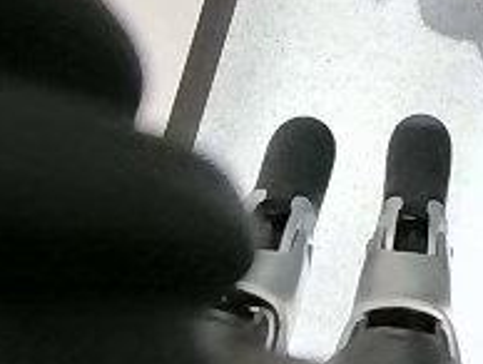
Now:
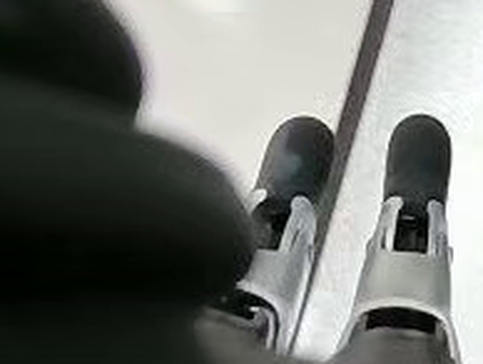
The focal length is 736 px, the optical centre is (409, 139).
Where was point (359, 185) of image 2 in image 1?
[235, 83]
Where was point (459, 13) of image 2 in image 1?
out of view
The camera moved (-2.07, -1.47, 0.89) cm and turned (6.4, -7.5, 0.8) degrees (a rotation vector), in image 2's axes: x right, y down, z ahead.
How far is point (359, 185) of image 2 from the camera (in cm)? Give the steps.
In image 1: (235, 83)
Lens distortion: small
Corrected for the turn = (235, 83) rotated by (-6.4, 7.5, -0.8) degrees = (334, 167)
Disparity in x = 334 − 359 = -25 px
Pixels from centre = 334 − 409 = -75 px
Depth = (focal length × move right − pixels from centre × move ahead) / disparity = (736 × (-2.07) − (-75) × 0.89) / (-25) = (-1523.52 − (-66.75)) / (-25) = -1456.77 / (-25) = 58.3 cm
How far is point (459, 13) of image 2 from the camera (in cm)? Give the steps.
In image 1: out of view, so can't triangulate
Depth by eye ≈ 56.1 cm
